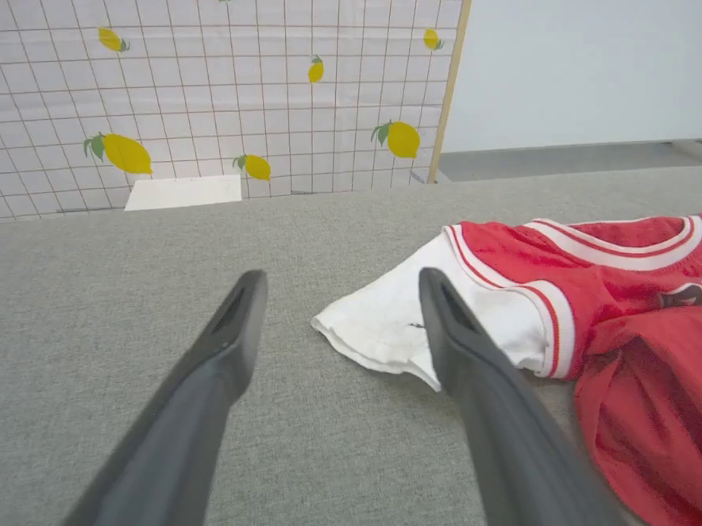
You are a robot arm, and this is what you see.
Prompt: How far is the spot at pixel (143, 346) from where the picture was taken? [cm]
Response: about 21 cm

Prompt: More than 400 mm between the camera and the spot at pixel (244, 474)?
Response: no

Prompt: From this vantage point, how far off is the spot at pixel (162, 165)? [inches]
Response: about 31 in

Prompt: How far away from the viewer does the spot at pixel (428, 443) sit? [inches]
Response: about 7 in

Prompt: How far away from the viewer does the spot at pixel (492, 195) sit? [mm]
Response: about 387 mm

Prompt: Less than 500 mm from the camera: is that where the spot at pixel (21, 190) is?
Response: no

